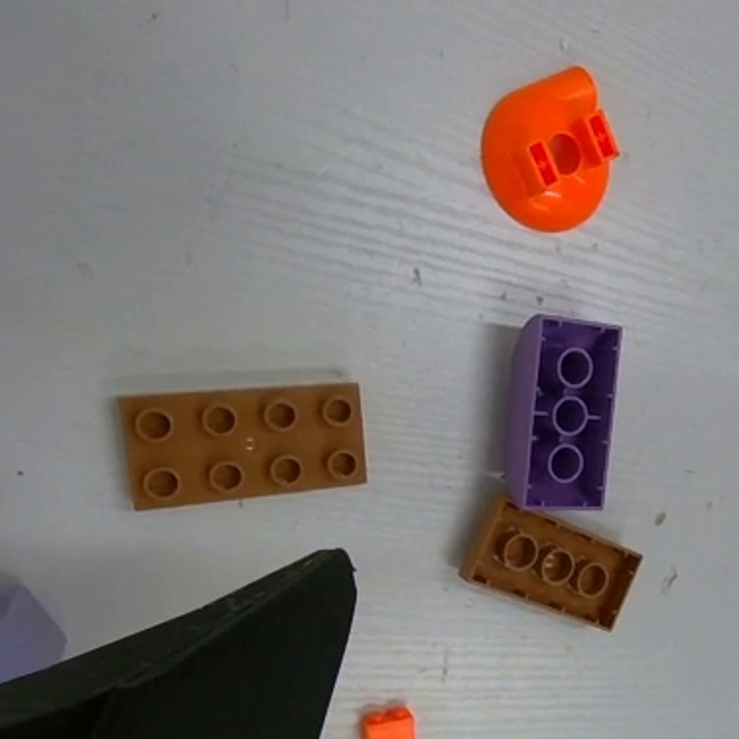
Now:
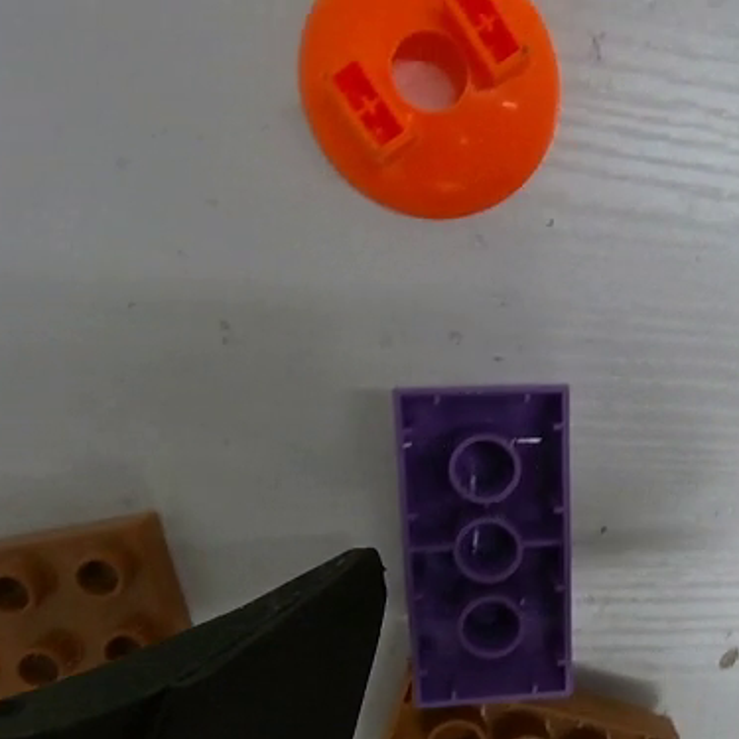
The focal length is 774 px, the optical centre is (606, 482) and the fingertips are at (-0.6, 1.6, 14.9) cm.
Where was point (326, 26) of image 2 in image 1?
[511, 119]
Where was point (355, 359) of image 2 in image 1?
[485, 305]
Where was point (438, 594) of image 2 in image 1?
[542, 438]
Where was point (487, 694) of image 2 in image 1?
[558, 505]
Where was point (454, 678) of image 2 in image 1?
[543, 493]
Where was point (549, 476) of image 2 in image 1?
[605, 377]
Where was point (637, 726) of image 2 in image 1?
[622, 544]
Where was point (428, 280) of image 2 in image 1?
[530, 265]
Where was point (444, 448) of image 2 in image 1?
[556, 352]
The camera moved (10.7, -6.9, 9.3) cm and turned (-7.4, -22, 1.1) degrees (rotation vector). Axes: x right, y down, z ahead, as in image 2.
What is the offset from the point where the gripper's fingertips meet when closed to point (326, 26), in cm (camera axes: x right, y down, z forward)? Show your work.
Match in image 1: (511, 119)
Lens distortion: small
Without the rotation = (511, 119) rotated by (7.4, 22, -1.1) degrees = (809, -25)
Parallax in x = 809 − 326 = 483 px
Pixels from centre = 809 − 606 = 203 px
Depth = (focal length × move right − pixels from centre × move ahead) ÷ parallax = (774 × 10.7 − 203 × 9.3) ÷ 483 = (8281.8 − 1887.9) ÷ 483 = 6393.9 ÷ 483 = 13.2 cm
Right of the camera ≈ -4.9 cm
Down from the camera ≈ -7.9 cm
Offset = (right, down, depth) − fingertips = (-4.9, -7.9, 13.2) − (-0.6, 1.6, 14.9) = (-4.3, -9.5, -1.7) cm
Between the fingers? no
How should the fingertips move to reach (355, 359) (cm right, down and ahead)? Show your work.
Match in image 1: (485, 305)
Lens distortion: small
Without the rotation = (485, 305) rotated by (7.4, 22, -1.1) degrees = (783, 191)
Parallax in x = 783 − 355 = 428 px
Pixels from centre = 783 − 606 = 177 px
Depth = (focal length × move right − pixels from centre × move ahead) ÷ parallax = (774 × 10.7 − 177 × 9.3) ÷ 428 = (8281.8 − 1646.1) ÷ 428 = 6635.7 ÷ 428 = 15.5 cm
Right of the camera = (x − centre x) × depth ÷ focal length = (355 − 606) × 15.5 ÷ 774 = -5.0 cm
Down from the camera = (y − centre y) × depth ÷ focal length = (359 − 482) × 15.5 ÷ 774 = -2.5 cm
Offset = (right, down, depth) − fingertips = (-5.0, -2.5, 15.5) − (-0.6, 1.6, 14.9) = (-4.4, -4.1, 0.6) cm
Between the fingers? no
